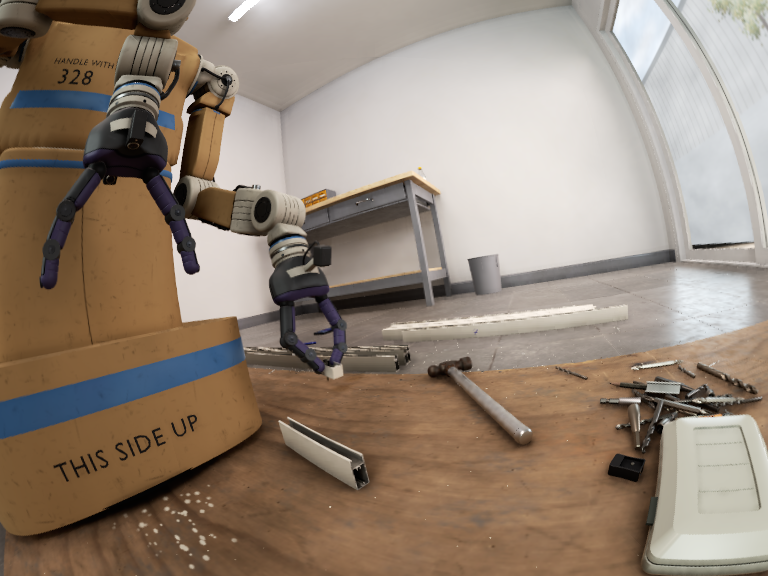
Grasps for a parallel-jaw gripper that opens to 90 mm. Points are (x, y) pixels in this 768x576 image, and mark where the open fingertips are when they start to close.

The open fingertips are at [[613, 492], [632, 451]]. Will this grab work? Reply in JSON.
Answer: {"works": true}

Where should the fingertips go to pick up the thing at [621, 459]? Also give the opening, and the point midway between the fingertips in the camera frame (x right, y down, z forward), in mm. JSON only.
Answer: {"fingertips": [[615, 494], [632, 450]], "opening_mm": 68, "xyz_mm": [218, 165, 165]}

